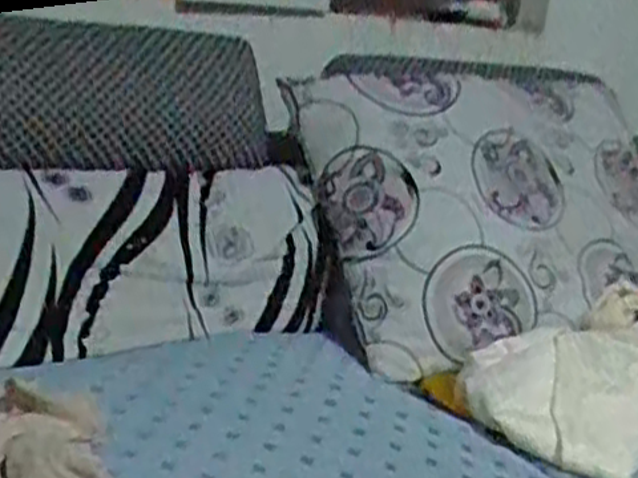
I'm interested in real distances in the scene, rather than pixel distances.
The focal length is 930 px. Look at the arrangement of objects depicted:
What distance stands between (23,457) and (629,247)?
114.1cm

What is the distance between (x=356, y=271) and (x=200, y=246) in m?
0.253

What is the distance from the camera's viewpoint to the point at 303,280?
155.6 centimetres

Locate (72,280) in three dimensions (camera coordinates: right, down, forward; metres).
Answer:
(-0.355, 0.060, 1.355)

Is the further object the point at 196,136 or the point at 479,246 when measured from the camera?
the point at 196,136

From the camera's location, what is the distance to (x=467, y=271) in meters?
1.448

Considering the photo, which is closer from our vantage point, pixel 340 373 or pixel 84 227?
pixel 340 373

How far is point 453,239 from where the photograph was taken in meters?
1.458

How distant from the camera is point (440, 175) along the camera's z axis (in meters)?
1.515

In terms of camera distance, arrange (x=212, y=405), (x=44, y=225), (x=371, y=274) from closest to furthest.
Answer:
(x=212, y=405)
(x=44, y=225)
(x=371, y=274)

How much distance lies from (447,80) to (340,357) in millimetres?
539

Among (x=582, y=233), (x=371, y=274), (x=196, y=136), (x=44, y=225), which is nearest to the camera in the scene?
(x=44, y=225)

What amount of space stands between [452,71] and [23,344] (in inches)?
33.65

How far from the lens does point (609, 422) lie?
1.251 meters

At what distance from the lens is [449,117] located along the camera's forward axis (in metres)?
1.598

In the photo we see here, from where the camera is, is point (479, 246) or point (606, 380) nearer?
point (606, 380)

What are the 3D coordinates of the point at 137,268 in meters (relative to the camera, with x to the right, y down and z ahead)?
(-0.259, 0.043, 1.340)

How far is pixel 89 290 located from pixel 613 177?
0.973 meters

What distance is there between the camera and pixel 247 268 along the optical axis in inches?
58.72

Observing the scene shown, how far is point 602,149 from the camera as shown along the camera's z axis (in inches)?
68.02

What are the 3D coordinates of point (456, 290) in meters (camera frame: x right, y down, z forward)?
(0.212, 0.079, 1.432)

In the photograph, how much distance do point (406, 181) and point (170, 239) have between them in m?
0.390

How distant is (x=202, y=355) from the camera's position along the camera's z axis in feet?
4.229
